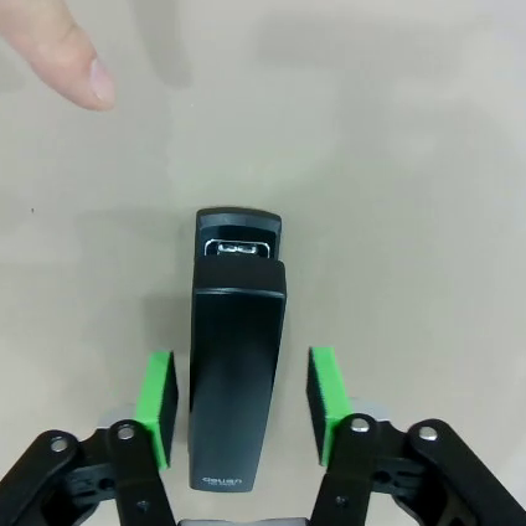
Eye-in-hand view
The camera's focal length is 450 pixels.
width of the stapler near (236, 375)? A rough figure will do. Answer in a sentence. A gripper closing on the stapler near (236, 375) needs an opening of about 1 inch.
